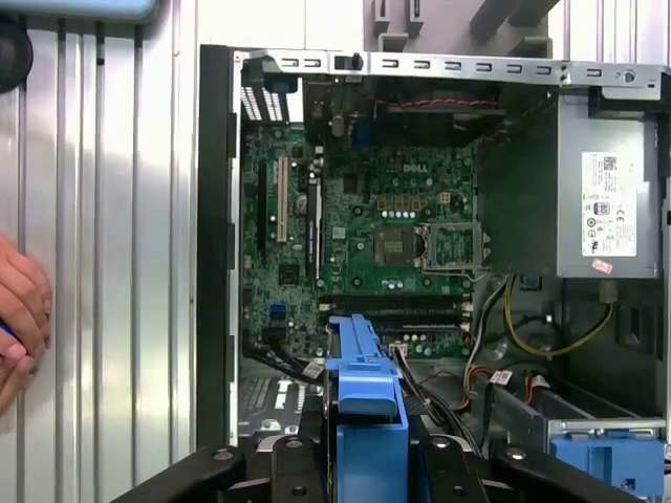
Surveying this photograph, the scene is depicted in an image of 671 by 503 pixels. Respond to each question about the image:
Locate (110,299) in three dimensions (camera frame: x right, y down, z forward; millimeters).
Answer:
(-238, 46, 443)

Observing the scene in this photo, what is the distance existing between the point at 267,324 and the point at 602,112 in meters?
0.34

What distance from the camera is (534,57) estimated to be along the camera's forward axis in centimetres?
43.9

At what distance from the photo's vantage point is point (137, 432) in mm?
447

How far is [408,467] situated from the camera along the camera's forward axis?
12.3 centimetres

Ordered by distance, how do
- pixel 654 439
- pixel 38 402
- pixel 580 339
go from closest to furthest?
pixel 654 439 → pixel 580 339 → pixel 38 402

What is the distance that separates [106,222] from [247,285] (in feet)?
0.56

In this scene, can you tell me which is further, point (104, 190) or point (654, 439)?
point (104, 190)

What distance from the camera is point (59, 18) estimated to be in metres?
0.44

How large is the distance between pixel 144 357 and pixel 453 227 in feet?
1.17

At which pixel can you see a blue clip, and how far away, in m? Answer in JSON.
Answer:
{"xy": [609, 461], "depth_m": 0.296}

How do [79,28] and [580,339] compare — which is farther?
[79,28]

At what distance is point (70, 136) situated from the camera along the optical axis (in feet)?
1.45

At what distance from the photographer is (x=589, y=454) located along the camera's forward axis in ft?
0.96

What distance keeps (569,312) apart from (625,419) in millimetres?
163

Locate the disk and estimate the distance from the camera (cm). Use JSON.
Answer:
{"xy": [364, 392], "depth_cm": 12.9}

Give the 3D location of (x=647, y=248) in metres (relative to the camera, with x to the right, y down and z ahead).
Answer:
(0.237, -0.006, 0.309)

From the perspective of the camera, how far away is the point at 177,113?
0.45m

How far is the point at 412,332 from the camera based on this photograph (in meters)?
0.44
